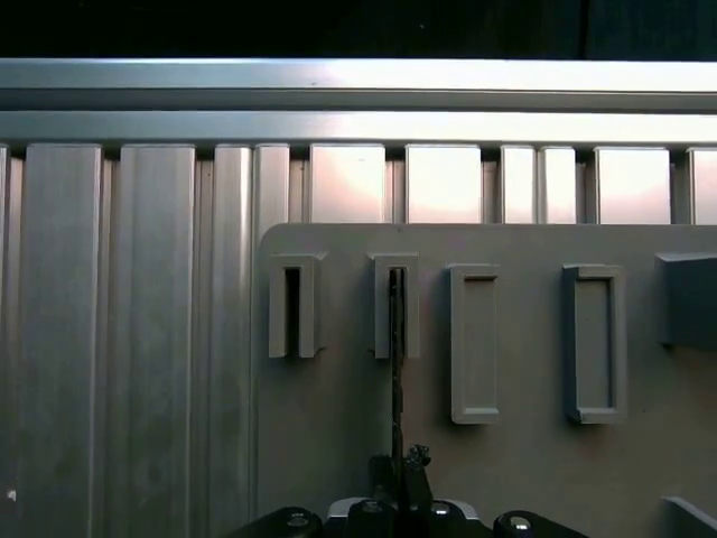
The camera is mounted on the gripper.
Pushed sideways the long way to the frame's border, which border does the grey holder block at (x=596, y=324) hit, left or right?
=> Left
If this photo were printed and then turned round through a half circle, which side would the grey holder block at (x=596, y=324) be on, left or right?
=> Left
